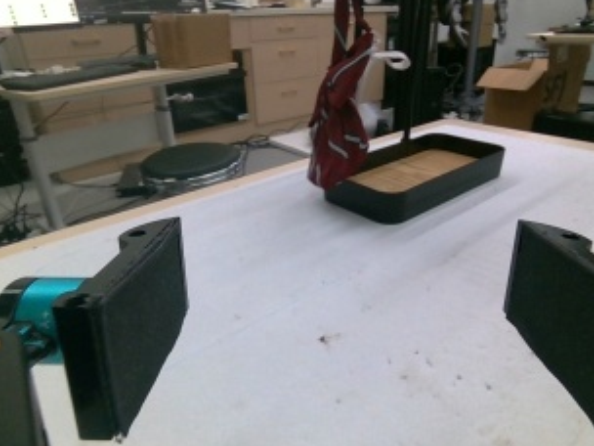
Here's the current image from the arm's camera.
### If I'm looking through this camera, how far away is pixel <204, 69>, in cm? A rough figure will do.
156 centimeters or so.

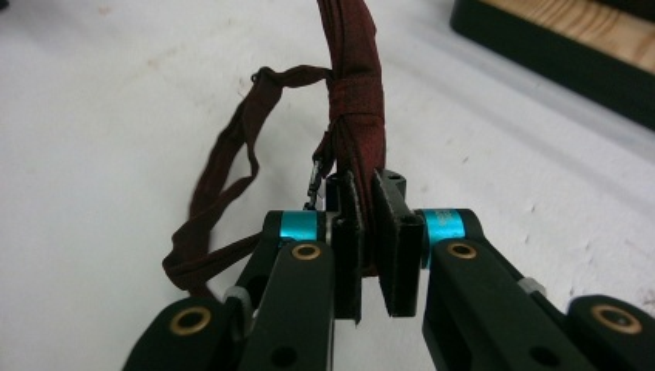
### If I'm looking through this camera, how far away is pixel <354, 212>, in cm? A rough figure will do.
9 centimeters or so.

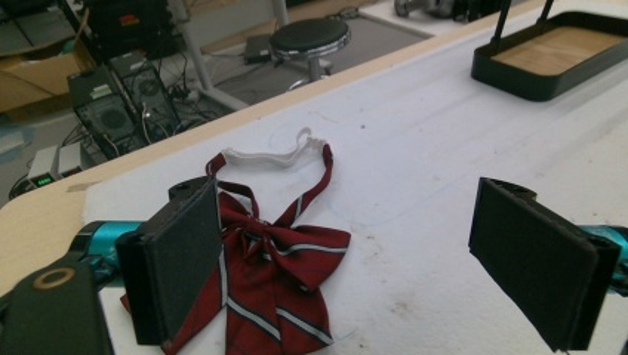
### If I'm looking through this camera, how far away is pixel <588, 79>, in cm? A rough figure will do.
35 centimeters or so.

